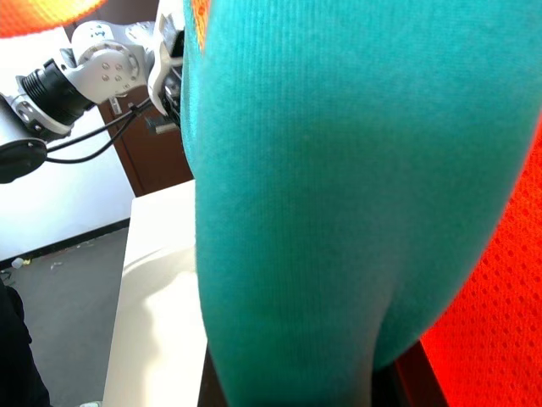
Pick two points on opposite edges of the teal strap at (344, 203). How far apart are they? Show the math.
True size ≈ 5.4 cm
Opposite edges: (196, 203), (504, 203)
Apparent size = 504 - 196 = 308 px
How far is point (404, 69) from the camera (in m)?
0.050
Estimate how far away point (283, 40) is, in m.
0.048
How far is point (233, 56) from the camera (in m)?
0.049
